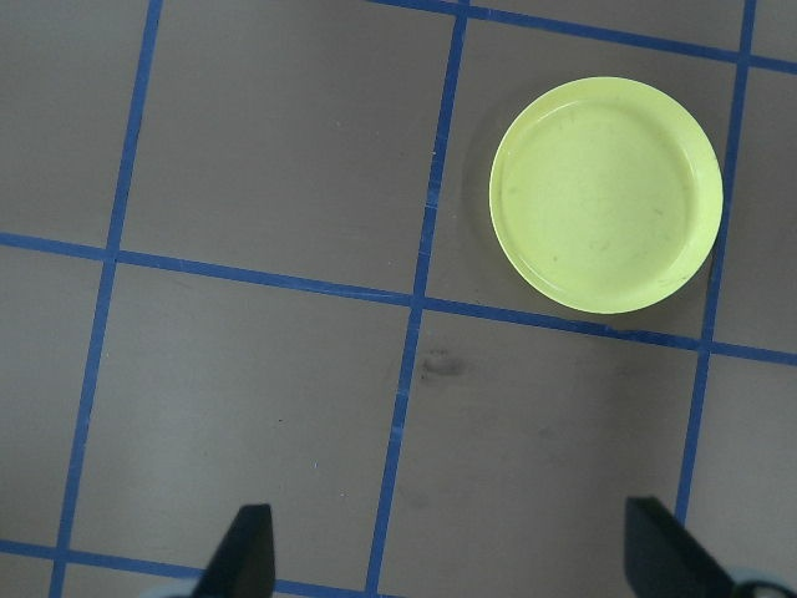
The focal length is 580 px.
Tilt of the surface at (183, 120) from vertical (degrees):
90
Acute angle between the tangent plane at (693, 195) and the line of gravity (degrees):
64
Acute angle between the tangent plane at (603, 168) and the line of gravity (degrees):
89
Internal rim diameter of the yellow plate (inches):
6.8
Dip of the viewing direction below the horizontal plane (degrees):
89
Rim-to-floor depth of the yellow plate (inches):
0.5
